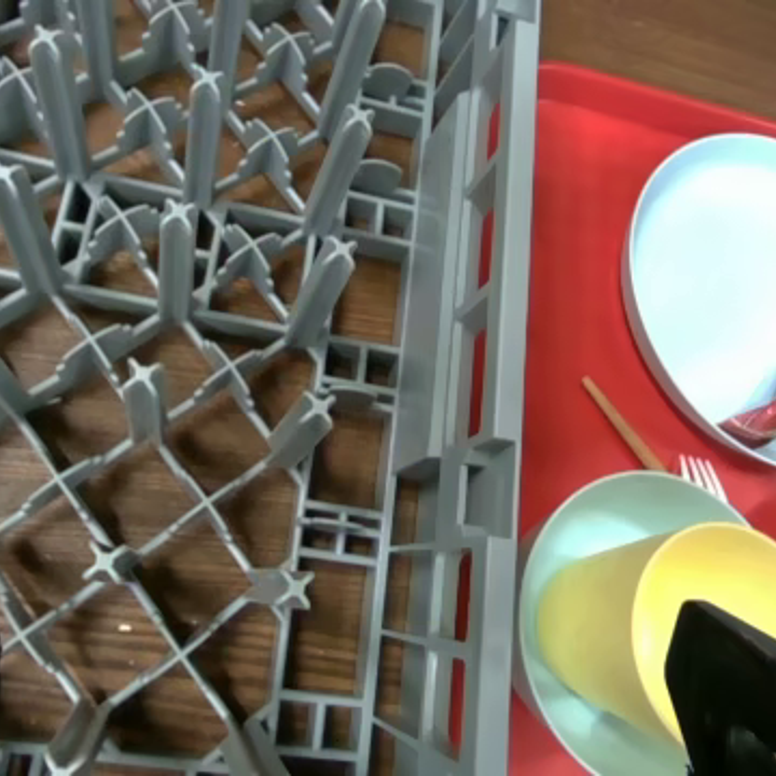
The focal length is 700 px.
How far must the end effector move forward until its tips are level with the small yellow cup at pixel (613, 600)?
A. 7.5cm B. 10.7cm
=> B.
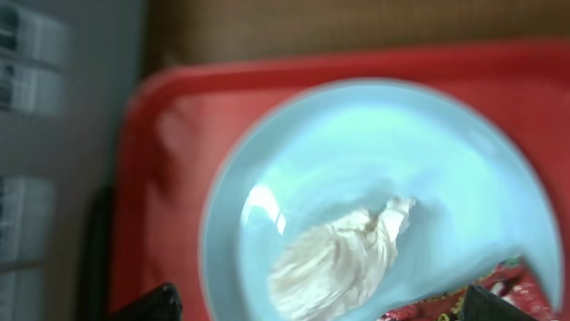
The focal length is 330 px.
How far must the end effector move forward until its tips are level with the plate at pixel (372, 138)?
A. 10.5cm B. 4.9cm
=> A.
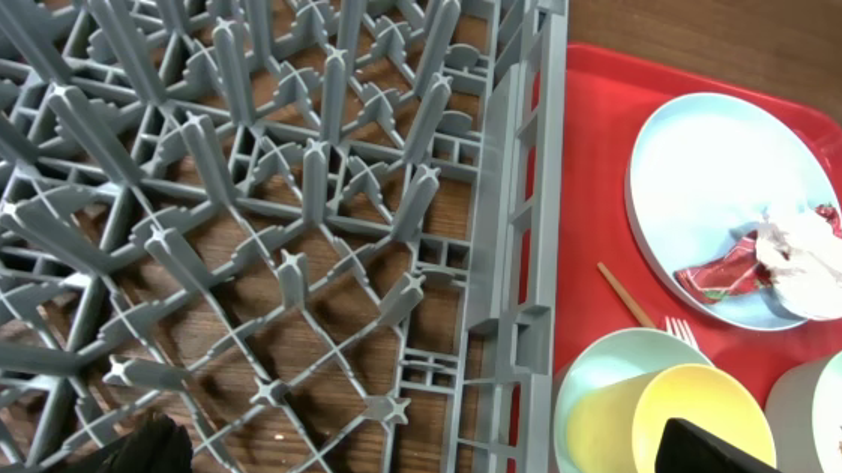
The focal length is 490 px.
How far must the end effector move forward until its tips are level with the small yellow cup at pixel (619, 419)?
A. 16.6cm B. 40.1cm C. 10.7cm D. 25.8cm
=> C.
